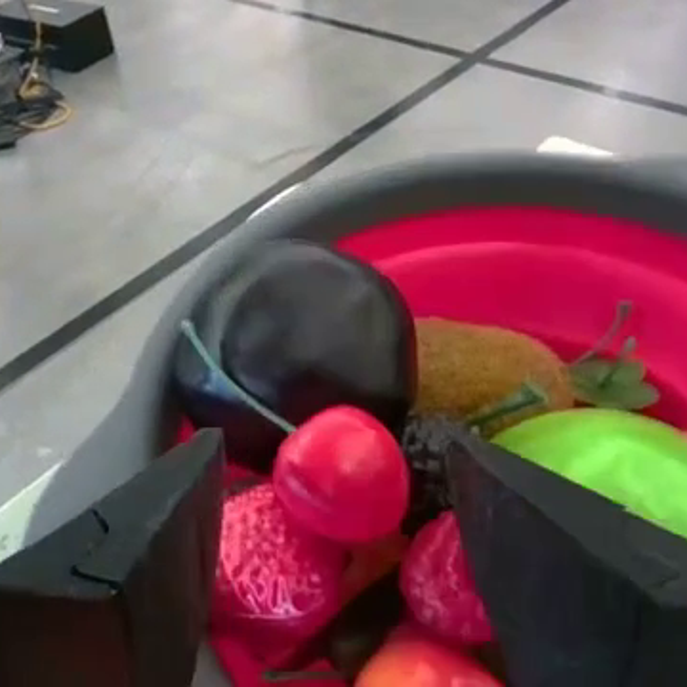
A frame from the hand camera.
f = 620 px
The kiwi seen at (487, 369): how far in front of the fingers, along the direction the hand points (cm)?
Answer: 5.7 cm more.
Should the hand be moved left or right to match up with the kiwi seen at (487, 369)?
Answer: Confirmed: right.
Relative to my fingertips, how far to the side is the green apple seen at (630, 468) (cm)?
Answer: It's 5.8 cm to the right.
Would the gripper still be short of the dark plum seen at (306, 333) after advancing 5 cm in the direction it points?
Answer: no
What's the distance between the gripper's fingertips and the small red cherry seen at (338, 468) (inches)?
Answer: Around 0.1 in to the small red cherry seen at (338, 468).
